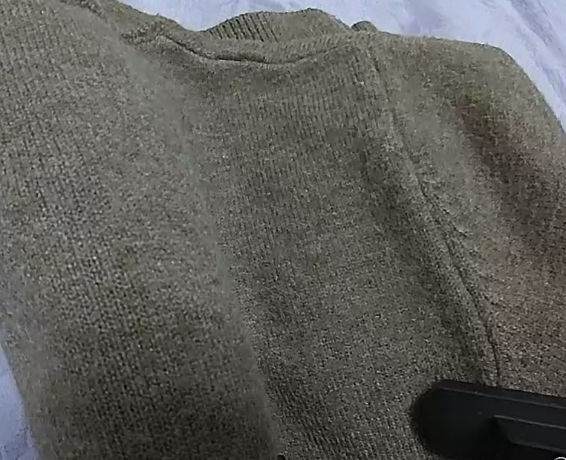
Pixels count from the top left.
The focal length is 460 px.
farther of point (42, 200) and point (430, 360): Point (430, 360)
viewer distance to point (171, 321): 9.1 centimeters
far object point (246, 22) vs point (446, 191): Point (246, 22)
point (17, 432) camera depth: 13.3 centimeters
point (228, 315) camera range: 10.2 centimeters
